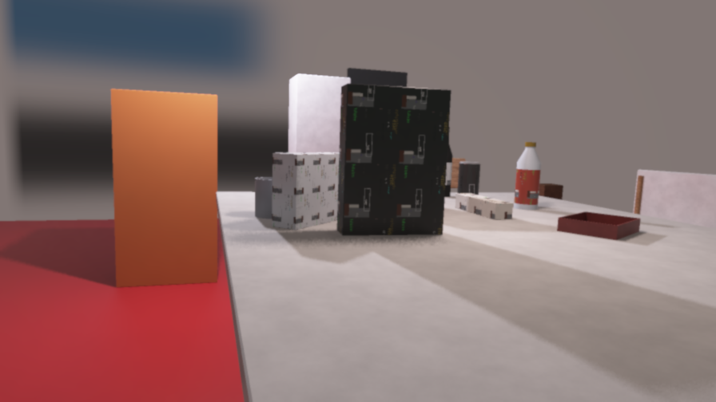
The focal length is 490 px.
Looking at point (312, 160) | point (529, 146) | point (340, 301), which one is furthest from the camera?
point (529, 146)

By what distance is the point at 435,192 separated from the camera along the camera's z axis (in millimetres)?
947

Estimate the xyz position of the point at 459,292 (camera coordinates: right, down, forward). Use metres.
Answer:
(0.124, 0.112, 0.596)

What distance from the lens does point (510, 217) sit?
118.3 centimetres

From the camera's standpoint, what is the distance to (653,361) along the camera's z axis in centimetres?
42.0

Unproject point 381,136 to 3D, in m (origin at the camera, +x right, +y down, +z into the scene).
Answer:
(0.044, -0.119, 0.908)

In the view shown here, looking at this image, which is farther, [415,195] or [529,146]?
[529,146]

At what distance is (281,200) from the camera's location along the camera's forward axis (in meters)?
0.966

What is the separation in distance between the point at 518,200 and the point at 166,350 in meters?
1.644

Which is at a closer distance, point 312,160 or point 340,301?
point 340,301

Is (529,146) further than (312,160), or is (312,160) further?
(529,146)

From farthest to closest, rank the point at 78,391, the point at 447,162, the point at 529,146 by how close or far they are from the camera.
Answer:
the point at 78,391
the point at 447,162
the point at 529,146

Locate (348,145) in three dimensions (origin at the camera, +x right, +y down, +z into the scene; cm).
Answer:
(-1.8, -10.2, 89.6)

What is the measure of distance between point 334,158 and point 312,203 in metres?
0.119

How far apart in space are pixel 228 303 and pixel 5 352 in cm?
103.5

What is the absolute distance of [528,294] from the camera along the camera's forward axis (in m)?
0.596

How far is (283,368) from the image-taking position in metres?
0.383

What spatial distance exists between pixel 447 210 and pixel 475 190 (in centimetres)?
25.4

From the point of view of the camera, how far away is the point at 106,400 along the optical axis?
1740mm

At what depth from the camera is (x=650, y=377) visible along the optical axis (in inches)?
15.37

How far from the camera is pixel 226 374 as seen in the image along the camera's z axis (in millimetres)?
1956

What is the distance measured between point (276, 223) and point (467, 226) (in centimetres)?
41.0

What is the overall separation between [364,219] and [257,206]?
11.30 inches
